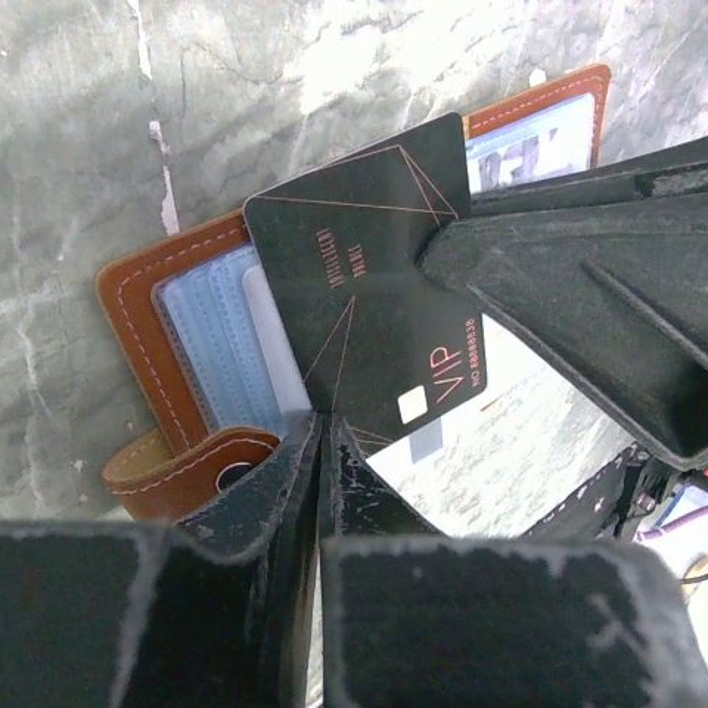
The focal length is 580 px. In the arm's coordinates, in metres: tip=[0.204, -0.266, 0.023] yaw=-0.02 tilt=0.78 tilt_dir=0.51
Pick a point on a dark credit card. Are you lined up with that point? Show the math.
Dark credit card: at (388, 353)
Where the gripper would land if lowered straight down: (308, 400)
Gap right in the picture: about 0.015 m
Gap up in the picture: about 0.016 m
Picture right, in the arm's axes = (cos(yaw), sin(yaw)) = (cos(-0.02), sin(-0.02)) = (1.000, -0.020)
Picture up, in the arm's axes = (-sin(yaw), cos(yaw)) = (0.020, 1.000)
Move = gap right * picture right + gap up * picture up = 0.015 * (1.000, -0.020) + 0.016 * (0.020, 1.000) = (0.015, 0.016) m
Target = tip + move = (0.204, -0.266) + (0.015, 0.016) = (0.219, -0.250) m
Distance to move = sqrt(0.015^2 + 0.016^2) = 0.022 m
Lined up (within 0.02 m)? 0.022 >= 0.02, so no
